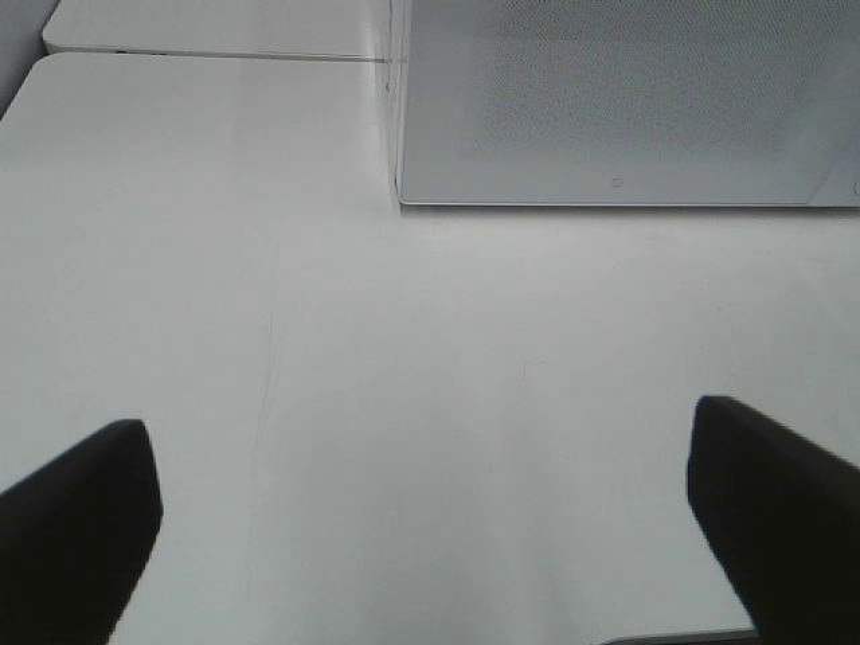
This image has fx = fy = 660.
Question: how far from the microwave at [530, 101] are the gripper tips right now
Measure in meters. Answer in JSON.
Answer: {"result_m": 0.400}

